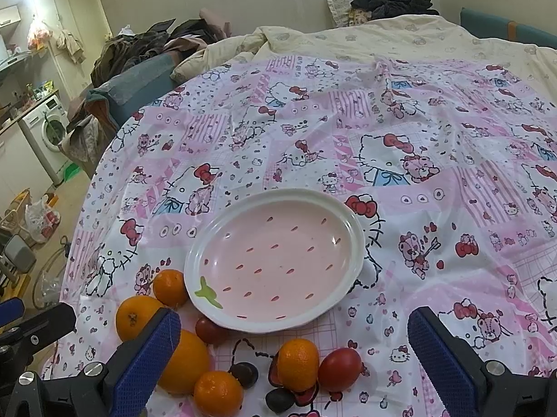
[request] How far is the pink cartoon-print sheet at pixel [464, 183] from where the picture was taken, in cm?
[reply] 31.6 cm.
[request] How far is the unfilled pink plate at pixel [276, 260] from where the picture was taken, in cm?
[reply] 32.2 cm.
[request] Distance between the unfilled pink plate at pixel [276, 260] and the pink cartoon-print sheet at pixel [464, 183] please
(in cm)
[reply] ~26.4 cm
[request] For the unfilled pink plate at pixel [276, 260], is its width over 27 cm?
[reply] No.
